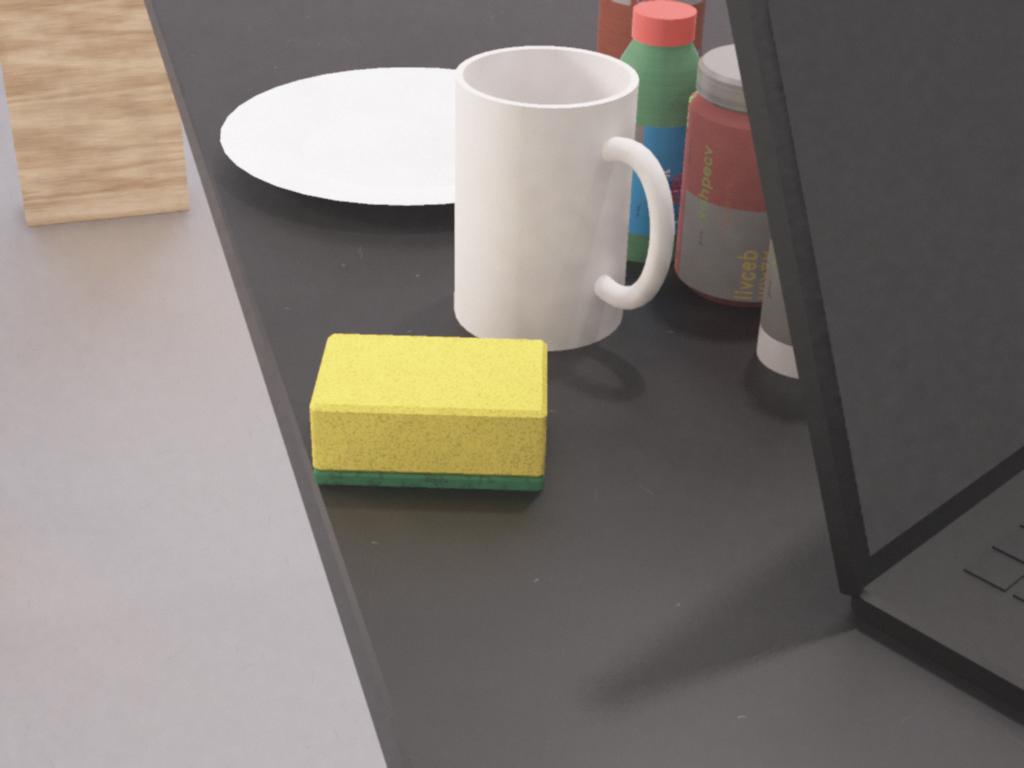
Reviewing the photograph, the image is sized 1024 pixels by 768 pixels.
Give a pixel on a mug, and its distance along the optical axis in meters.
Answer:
(551, 196), 0.619 meters

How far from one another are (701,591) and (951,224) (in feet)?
0.52

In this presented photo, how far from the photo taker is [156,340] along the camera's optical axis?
101.21 inches

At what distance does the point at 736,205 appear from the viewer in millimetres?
667

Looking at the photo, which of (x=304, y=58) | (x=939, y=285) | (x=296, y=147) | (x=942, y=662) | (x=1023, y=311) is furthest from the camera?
(x=304, y=58)

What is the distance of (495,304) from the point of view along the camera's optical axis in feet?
2.14

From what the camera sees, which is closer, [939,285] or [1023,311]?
[939,285]

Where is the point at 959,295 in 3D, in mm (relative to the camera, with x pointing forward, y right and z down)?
(528, 161, -32)

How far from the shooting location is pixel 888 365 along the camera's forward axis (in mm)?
502

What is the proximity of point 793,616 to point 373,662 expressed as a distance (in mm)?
144

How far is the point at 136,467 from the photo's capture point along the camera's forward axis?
2.23 m

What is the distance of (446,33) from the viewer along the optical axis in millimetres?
1048

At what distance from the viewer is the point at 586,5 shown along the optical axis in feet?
3.65

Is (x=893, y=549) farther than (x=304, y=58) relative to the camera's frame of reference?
No

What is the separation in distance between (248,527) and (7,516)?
13.76 inches

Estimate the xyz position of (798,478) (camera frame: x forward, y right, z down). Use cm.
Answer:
(57.6, 11.2, 3.7)

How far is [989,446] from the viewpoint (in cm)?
54.6

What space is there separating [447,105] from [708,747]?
1.786 ft
